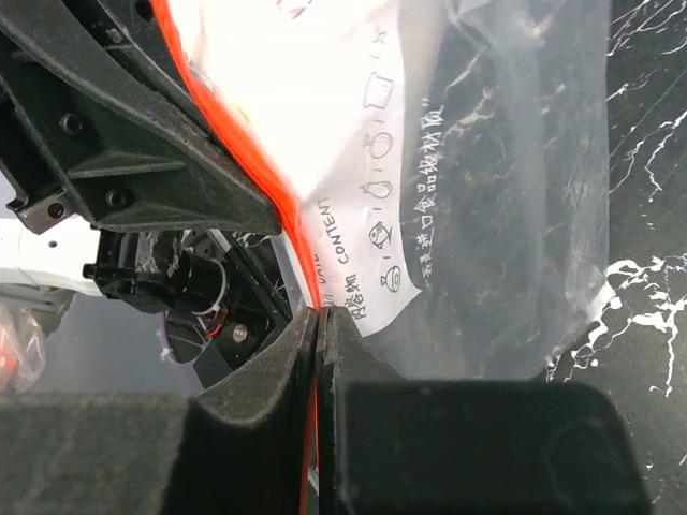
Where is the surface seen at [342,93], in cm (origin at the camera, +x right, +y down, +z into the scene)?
(0.0, -5.0, 14.3)

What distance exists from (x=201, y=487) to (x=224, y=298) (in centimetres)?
48.3

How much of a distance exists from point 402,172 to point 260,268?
0.373 metres

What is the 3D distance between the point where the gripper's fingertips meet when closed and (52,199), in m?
0.110

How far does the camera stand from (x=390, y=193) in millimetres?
155

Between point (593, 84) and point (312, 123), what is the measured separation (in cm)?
31.5

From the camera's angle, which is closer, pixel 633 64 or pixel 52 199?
pixel 52 199

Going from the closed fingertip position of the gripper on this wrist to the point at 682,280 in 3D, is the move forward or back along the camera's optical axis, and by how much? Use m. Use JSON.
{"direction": "forward", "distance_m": 0.145}

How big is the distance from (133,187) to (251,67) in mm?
66

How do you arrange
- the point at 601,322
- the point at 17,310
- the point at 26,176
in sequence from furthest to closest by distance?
the point at 17,310
the point at 601,322
the point at 26,176

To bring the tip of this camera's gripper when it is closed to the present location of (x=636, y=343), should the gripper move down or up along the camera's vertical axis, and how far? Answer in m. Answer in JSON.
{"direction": "down", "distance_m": 0.037}

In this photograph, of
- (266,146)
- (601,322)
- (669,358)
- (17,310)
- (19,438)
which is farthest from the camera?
(17,310)

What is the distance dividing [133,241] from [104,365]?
0.286 m

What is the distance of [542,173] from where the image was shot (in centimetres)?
36.2

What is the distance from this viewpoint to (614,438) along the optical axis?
3.1 cm

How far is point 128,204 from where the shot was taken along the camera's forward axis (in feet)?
0.571

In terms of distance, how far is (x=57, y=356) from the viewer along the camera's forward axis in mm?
695

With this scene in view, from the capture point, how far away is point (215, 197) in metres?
0.148

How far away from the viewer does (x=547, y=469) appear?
30 millimetres

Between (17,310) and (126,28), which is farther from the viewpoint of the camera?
(17,310)

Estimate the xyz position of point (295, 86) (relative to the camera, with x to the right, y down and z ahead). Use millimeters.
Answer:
(-14, -52, 141)

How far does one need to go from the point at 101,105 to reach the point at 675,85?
373mm

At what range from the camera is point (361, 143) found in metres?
0.146

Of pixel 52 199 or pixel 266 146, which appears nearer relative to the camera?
pixel 266 146

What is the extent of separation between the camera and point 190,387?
0.518m

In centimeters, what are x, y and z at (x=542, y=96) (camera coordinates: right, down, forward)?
(16.2, -13.2, 37.7)

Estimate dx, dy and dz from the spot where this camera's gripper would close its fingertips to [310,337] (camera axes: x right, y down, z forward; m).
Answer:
(-0.001, 0.002, -0.027)
